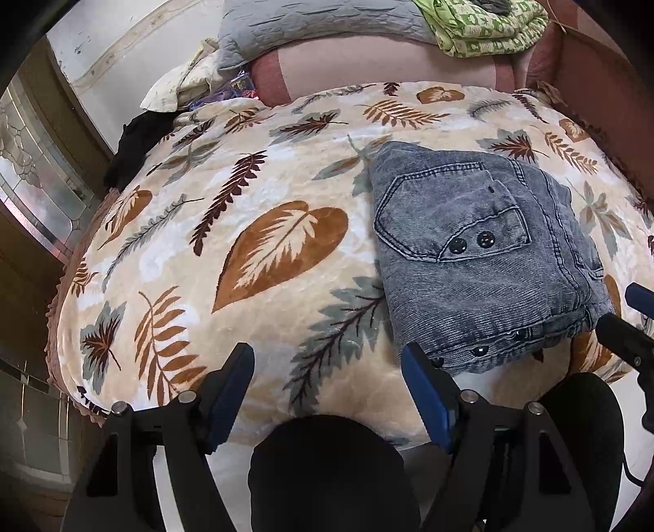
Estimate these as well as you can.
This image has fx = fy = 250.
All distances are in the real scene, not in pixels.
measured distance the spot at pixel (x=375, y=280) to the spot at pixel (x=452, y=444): 16 centimeters
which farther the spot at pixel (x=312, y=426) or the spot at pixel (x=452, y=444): The spot at pixel (x=312, y=426)
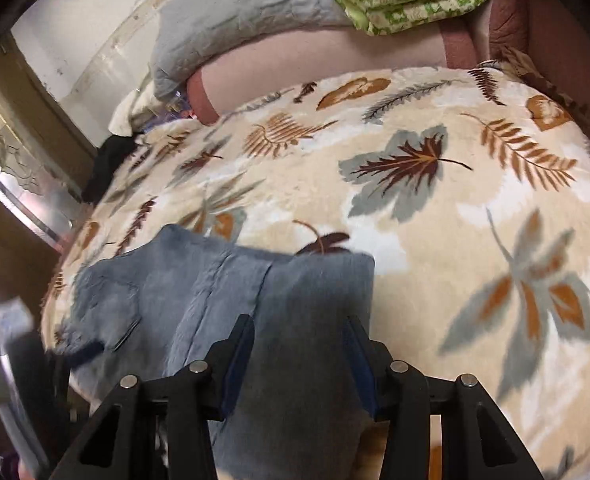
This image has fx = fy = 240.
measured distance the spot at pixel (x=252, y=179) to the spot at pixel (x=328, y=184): 11 centimeters
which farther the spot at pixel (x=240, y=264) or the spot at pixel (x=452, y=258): The spot at pixel (x=240, y=264)
